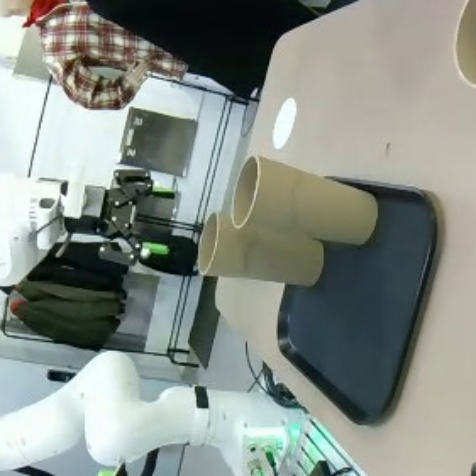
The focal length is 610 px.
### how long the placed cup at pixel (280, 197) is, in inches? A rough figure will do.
Roughly 7 in.

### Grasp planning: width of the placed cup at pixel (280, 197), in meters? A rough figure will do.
roughly 0.07 m

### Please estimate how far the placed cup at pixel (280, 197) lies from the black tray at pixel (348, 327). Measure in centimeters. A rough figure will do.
I'd say 19 cm.

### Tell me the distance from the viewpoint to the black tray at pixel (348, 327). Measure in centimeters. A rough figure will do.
75 cm.

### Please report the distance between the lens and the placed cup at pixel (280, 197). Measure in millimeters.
Looks like 656 mm.

